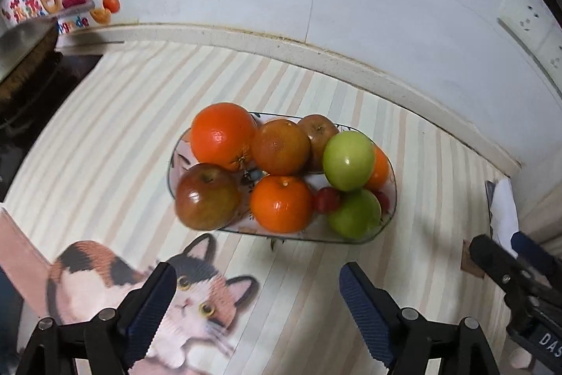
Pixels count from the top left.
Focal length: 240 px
[request] A tight bounding box around the reddish-brown apple-like fruit at (208, 200) must grow to also include the small red fruit at (327, 200). Which side edge has to be pushed outward, the left or right one?
[reply] right
[request] Is the statement that the reddish-brown apple-like fruit at (208, 200) outsizes the small red fruit at (327, 200) in real life untrue?
[reply] no
[request] Would cropping away the right half of this picture keep the part of the patterned plate at (181, 160) in view?
[reply] yes
[request] Would a sleeve tailored to the small red fruit at (327, 200) be too loose on the reddish-brown apple-like fruit at (208, 200)?
[reply] no
[request] Suppose the robot is aiming for the reddish-brown apple-like fruit at (208, 200) but is positioned above the small red fruit at (327, 200) by mistake. To fix this, should it move left or right?
[reply] left
